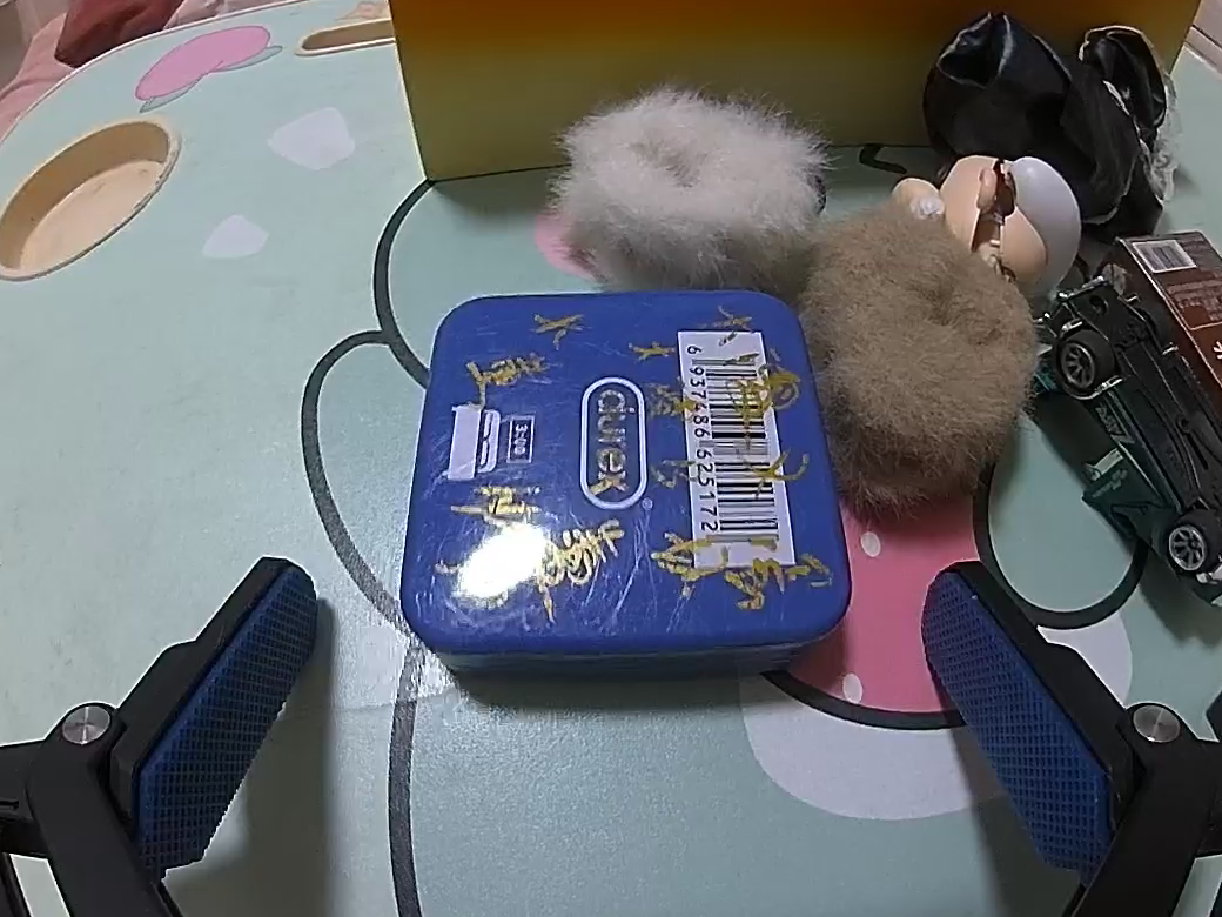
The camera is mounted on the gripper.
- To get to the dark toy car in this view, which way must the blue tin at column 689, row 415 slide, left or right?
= right
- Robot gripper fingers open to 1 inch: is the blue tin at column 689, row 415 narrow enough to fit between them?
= no
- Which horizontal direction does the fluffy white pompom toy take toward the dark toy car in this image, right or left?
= right
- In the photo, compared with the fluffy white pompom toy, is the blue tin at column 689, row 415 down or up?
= down
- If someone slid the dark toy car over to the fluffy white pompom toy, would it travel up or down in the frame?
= up
